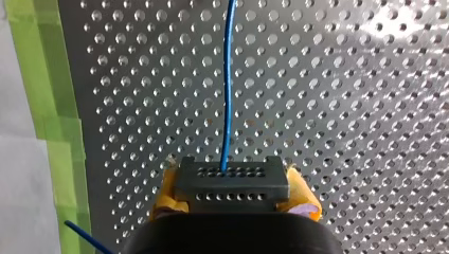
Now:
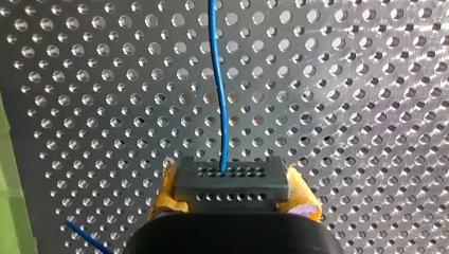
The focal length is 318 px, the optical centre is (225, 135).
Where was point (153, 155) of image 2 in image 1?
hidden
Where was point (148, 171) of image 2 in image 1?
hidden
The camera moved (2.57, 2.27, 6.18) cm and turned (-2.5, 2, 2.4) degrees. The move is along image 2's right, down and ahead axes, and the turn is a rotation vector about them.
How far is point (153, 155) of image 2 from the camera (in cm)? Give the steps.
Match in image 1: hidden, so can't triangulate
Depth by eye ≈ 28.3 cm
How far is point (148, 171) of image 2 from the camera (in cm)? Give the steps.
Match in image 1: hidden, so can't triangulate
Depth by eye ≈ 28.8 cm
